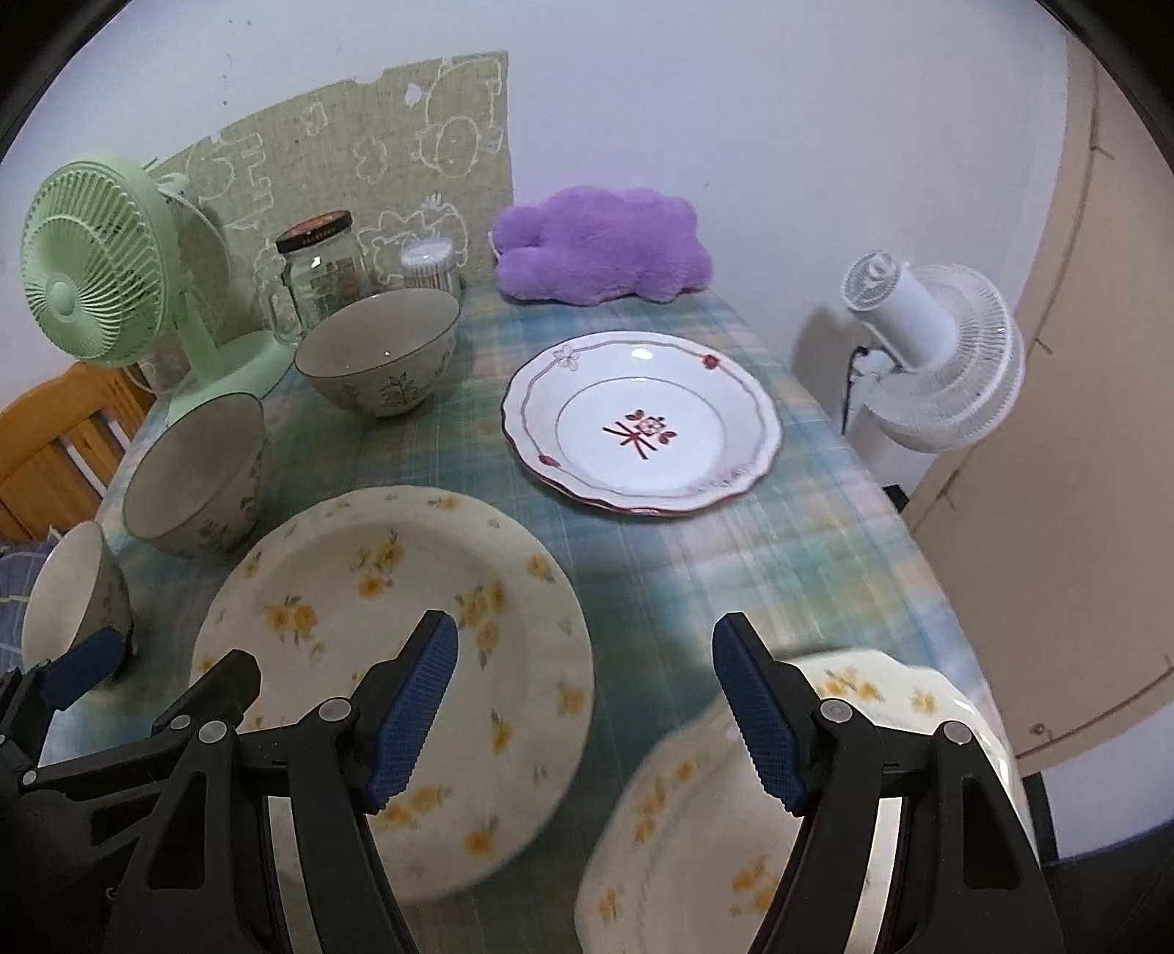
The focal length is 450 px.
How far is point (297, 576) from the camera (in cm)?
20.9
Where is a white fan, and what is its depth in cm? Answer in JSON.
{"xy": [952, 336], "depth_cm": 40.8}
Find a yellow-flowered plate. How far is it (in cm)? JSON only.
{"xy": [328, 597], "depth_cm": 21.4}
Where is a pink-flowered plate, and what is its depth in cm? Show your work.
Position in the image: (633, 422)
Edges: (503, 412), (782, 432)
Span in pixels = sqrt((782 - 503)**2 + (432 - 412)**2) = 280 px
Real span ~ 17.5 cm
Distance = focal length * real span / span in pixels = 450 * 17.5 / 280 = 28.1 cm
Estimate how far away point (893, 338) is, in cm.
43.5
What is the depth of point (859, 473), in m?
0.28
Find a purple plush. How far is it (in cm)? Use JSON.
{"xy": [588, 246], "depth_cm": 38.8}
